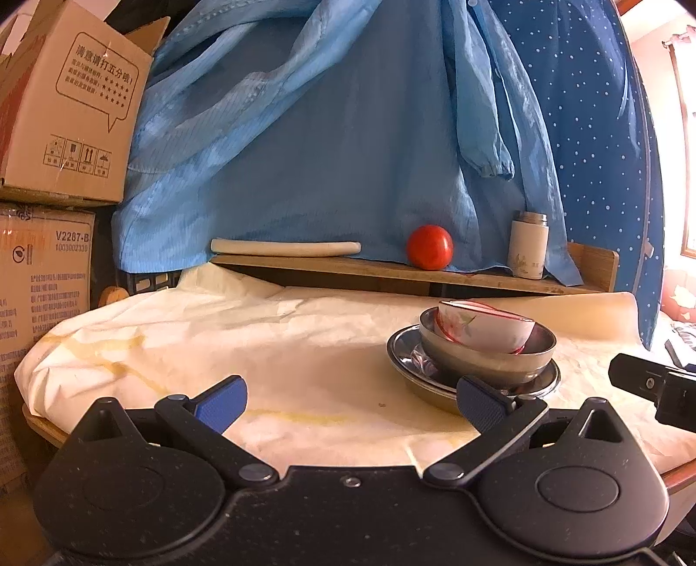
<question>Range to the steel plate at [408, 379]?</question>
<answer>Maybe 243mm.</answer>
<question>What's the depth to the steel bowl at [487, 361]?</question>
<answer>The camera is 225mm from the steel bowl at [487, 361].</answer>
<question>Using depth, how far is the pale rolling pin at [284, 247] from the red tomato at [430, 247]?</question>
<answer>I'd say 218mm.</answer>
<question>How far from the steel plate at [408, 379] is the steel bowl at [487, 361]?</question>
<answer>About 62mm apart.</answer>
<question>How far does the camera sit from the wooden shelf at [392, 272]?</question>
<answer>Estimated at 467mm.</answer>
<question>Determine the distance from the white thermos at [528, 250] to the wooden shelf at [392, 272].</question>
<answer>Close to 231mm.</answer>
